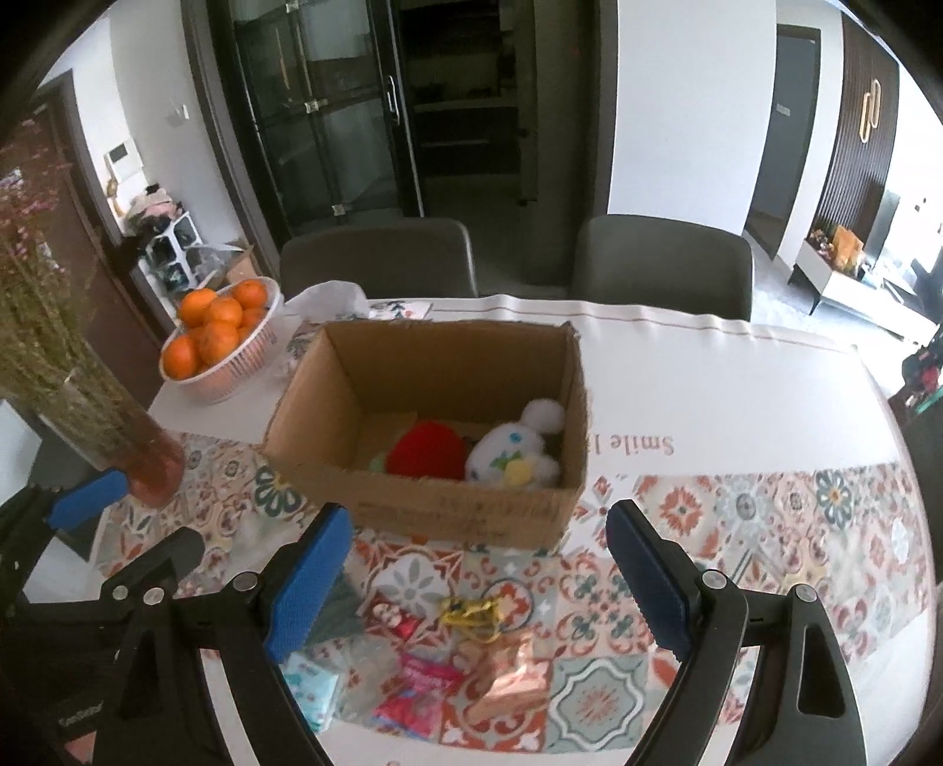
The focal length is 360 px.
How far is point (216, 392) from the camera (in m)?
0.46
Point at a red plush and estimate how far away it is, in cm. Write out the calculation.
Position in the image: (430, 451)
Endpoints: (393, 447), (466, 452)
Size in pixels = √((466 - 393)² + (452 - 447)²) = 73 px
Actual size ≈ 6.9 cm
Distance from the camera = focal length × actual size / size in pixels = 360 × 6.9 / 73 = 34.0 cm
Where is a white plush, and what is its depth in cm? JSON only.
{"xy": [508, 458], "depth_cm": 31.1}
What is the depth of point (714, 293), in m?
0.54
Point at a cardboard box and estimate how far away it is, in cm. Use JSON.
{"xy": [365, 381], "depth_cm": 37.8}
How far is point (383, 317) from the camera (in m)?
0.46
